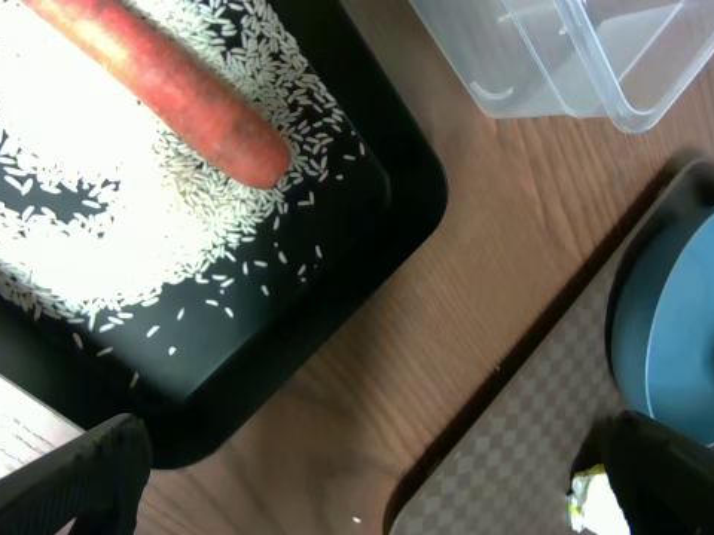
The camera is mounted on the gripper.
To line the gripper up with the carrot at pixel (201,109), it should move 6.9 cm to the left and 4.5 cm up.
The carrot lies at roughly 18.8 cm from the camera.
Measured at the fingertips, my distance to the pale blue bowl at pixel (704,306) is 43.9 cm.
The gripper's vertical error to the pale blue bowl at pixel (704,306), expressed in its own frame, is 14.5 cm down.
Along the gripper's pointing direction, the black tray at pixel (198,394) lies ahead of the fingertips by 11.0 cm.
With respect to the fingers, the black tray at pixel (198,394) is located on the left.
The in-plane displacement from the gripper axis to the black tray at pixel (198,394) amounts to 8.6 cm to the left and 8.4 cm down.
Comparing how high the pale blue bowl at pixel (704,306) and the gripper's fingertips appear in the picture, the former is higher.
